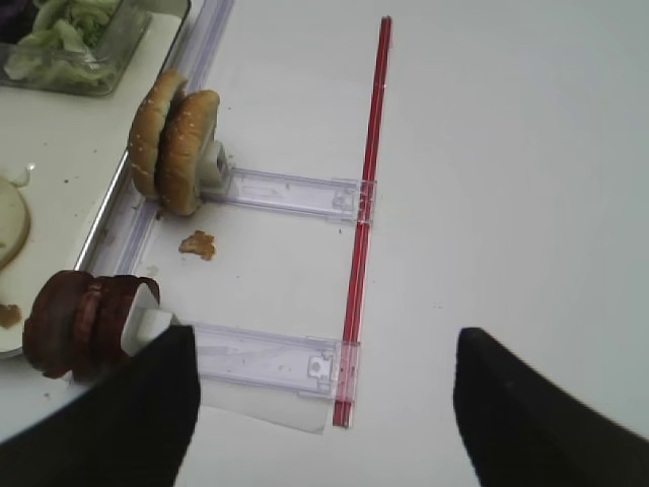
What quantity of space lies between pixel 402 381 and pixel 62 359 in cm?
20.1

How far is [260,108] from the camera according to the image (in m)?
0.437

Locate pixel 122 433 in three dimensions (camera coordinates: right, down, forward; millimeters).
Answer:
(-33, 33, 81)

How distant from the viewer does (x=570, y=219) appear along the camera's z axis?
0.394 m

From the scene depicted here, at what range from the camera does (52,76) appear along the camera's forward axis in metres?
0.419

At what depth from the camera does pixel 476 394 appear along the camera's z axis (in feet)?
0.344

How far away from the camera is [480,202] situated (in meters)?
0.399

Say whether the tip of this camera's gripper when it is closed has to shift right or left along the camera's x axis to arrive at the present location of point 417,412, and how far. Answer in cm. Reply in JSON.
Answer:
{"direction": "right", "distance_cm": 5.7}

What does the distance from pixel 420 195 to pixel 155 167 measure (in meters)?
0.202

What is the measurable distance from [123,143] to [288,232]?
0.159m

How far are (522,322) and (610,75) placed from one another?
284 mm

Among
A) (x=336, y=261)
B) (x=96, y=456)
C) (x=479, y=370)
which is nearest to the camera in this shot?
(x=96, y=456)

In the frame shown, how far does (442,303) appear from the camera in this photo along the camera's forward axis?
35.2 centimetres

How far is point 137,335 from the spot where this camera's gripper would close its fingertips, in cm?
19.7

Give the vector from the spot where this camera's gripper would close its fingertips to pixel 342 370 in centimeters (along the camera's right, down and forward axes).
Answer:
(1.0, 6.0, 20.5)

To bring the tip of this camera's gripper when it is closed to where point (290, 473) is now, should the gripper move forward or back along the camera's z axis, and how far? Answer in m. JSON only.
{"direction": "forward", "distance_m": 0.174}

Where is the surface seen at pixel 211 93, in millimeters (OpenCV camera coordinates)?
(-80, -92, 341)

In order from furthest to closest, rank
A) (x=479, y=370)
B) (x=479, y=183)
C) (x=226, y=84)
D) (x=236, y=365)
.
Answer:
1. (x=226, y=84)
2. (x=479, y=183)
3. (x=236, y=365)
4. (x=479, y=370)

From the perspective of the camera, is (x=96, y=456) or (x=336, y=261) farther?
(x=336, y=261)

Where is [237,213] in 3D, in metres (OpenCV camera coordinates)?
(-0.069, -0.011, 0.381)

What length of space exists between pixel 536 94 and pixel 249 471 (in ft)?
1.303

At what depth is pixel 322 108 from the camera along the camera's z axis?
44.2 cm

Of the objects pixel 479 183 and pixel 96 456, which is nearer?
pixel 96 456

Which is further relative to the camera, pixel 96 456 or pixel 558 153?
pixel 558 153

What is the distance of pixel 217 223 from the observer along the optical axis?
14.79 inches

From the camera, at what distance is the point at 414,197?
1.305 ft

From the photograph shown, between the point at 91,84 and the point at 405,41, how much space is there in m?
0.292
